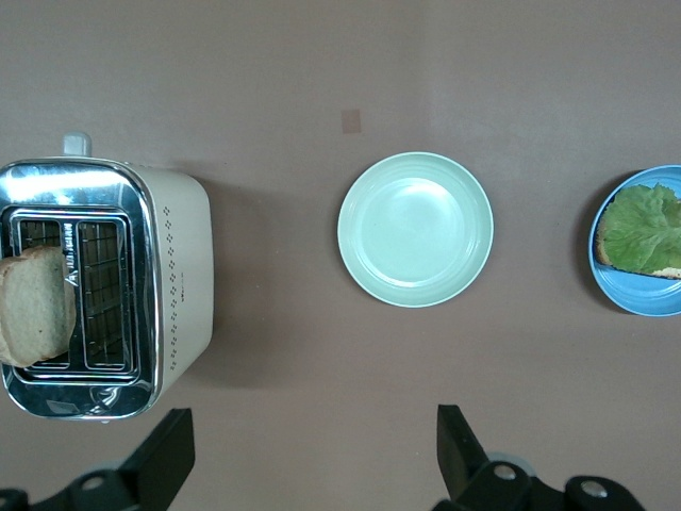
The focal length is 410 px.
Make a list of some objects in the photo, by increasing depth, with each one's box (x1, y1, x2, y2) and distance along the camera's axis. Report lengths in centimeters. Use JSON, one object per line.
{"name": "bread slice", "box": [0, 246, 76, 367], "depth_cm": 36.5}
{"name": "silver and white toaster", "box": [0, 133, 214, 421], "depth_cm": 37.1}
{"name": "green lettuce leaf", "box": [599, 184, 681, 274], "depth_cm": 51.2}
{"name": "bread slice", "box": [594, 218, 681, 280], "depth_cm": 53.3}
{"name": "mint green plate", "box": [337, 152, 494, 308], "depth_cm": 54.4}
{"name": "blue plate", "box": [588, 165, 681, 317], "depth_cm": 54.9}

